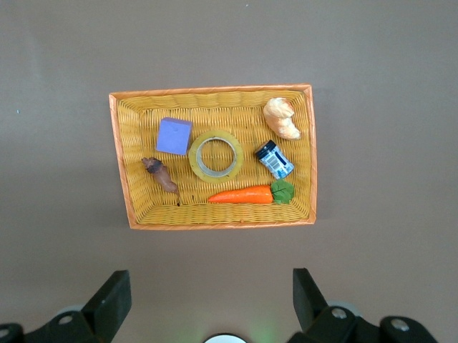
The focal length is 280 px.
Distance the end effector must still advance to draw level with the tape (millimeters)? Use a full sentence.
In the pointing direction, the distance still to close between the jaws and the tape is 431 millimeters.

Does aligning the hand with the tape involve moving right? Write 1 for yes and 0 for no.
0

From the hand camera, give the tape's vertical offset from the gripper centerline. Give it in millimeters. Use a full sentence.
In the gripper frame, the vertical correction needed to align with the tape is 1 millimeter up.

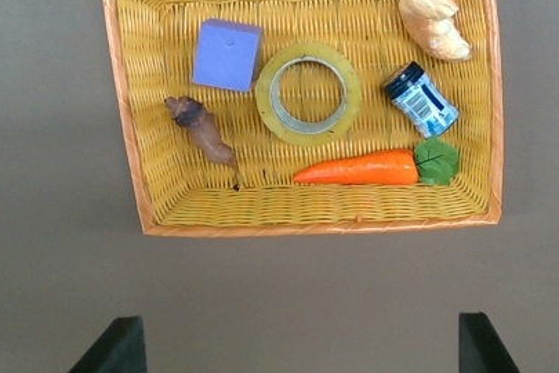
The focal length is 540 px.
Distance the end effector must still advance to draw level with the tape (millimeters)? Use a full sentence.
In the pointing direction, the distance still to close between the jaws and the tape is 421 millimeters.

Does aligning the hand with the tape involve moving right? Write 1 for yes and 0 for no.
0

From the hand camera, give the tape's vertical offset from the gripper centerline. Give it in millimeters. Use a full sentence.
In the gripper frame, the vertical correction needed to align with the tape is 5 millimeters up.

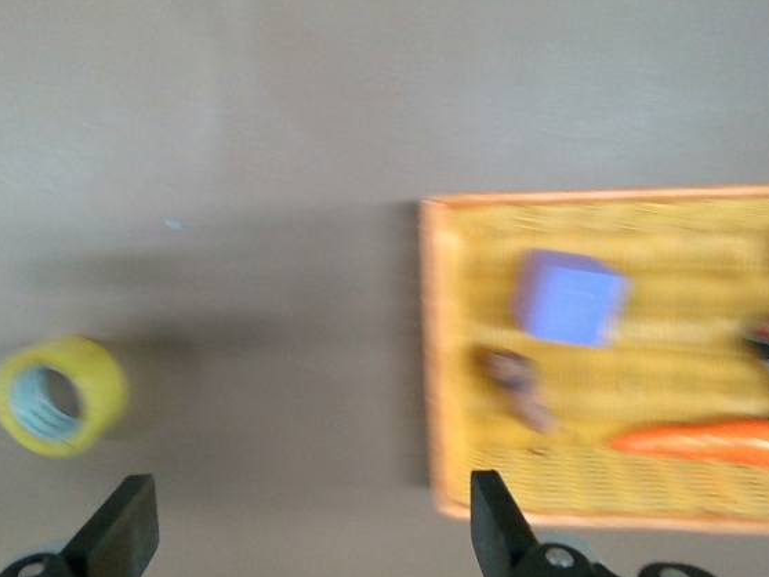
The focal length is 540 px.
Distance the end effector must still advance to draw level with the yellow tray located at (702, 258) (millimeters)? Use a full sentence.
In the pointing direction, the distance still to close between the jaws and the yellow tray is 299 millimeters.

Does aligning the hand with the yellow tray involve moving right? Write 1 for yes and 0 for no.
1

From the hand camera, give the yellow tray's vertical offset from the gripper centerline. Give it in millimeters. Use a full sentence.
In the gripper frame, the vertical correction needed to align with the yellow tray is 48 millimeters up.

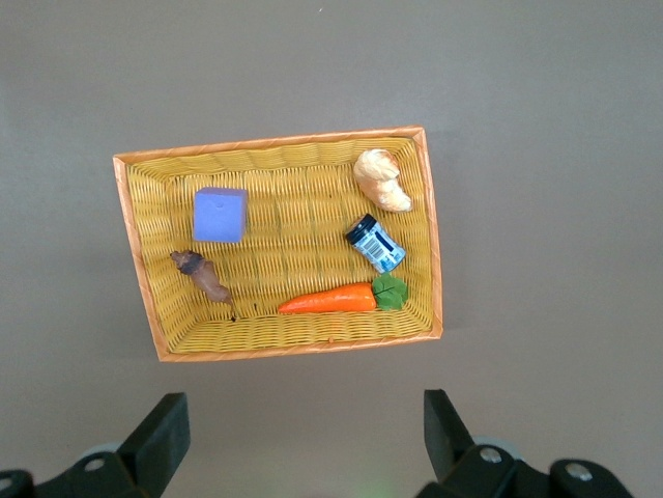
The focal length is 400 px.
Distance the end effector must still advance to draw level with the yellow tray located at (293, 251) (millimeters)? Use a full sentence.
In the pointing direction, the distance still to close between the jaws and the yellow tray is 419 millimeters.

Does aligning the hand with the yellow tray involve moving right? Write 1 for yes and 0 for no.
0

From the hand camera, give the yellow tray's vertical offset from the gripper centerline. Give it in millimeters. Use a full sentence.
In the gripper frame, the vertical correction needed to align with the yellow tray is 10 millimeters up.

